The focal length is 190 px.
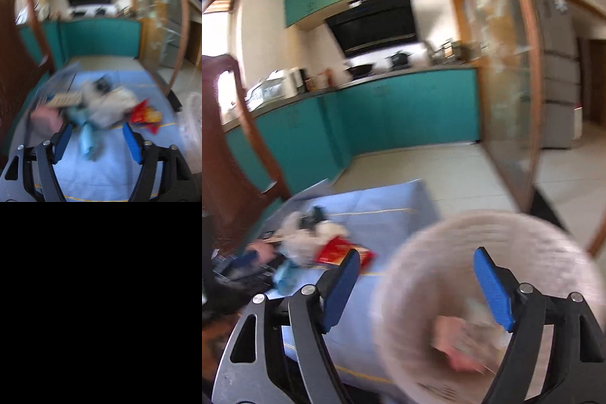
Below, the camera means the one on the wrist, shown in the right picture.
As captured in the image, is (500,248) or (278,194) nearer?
(500,248)

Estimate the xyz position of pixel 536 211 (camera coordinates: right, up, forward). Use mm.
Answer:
(724, -53, 871)

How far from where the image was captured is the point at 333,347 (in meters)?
0.185

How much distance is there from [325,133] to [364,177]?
19.66 inches

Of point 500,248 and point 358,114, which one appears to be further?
point 358,114

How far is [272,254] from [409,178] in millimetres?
1168

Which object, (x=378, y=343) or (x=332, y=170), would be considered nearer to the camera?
(x=378, y=343)

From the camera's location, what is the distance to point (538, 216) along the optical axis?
0.841 m

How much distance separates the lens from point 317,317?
6.3 centimetres

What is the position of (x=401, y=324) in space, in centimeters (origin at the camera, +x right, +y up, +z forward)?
(-0.6, -14.6, 19.5)

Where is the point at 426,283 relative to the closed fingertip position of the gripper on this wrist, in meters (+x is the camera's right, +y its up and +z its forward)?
(0.021, -0.086, 0.137)

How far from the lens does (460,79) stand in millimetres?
1378

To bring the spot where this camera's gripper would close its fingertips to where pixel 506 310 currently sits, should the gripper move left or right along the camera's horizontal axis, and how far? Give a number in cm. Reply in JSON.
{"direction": "right", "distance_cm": 3.1}

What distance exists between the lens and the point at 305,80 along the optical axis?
1.210m

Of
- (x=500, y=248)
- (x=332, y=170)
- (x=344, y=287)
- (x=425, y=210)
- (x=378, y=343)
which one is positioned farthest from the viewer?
(x=332, y=170)

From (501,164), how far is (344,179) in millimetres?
1261

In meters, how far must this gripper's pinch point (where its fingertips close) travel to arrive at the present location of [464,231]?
0.165

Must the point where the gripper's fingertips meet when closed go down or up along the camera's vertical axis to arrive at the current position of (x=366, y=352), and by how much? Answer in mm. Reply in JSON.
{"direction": "down", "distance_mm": 148}

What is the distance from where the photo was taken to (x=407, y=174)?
1483 millimetres

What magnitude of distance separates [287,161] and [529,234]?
1198 millimetres

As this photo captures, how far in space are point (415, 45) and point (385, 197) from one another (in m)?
2.002

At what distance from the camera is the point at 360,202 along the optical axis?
45.7 centimetres

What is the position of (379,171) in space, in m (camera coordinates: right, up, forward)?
(-0.211, 0.251, 1.585)

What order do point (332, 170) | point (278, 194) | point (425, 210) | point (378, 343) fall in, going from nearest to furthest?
1. point (378, 343)
2. point (425, 210)
3. point (278, 194)
4. point (332, 170)

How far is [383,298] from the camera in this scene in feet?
0.630

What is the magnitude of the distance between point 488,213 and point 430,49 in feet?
5.849

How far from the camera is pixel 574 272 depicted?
0.559 feet
